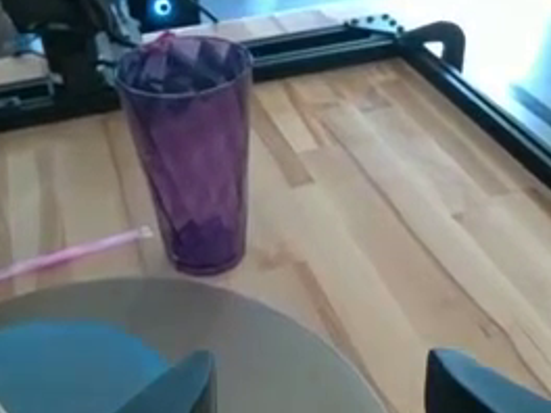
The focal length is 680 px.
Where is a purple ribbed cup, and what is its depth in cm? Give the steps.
Pixel: (184, 76)
Endpoints: (176, 265), (185, 38)
Size in the image = sqrt((185 - 176)**2 + (265 - 38)**2) = 227 px
True size ~ 16.3 cm
Distance = focal length * true size / size in the image = 680 * 16.3 / 227 = 48.8 cm
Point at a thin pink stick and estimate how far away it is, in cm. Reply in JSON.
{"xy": [111, 243], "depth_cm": 55.6}
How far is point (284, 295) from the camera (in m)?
0.500
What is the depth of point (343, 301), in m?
0.492
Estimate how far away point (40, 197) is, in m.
0.609
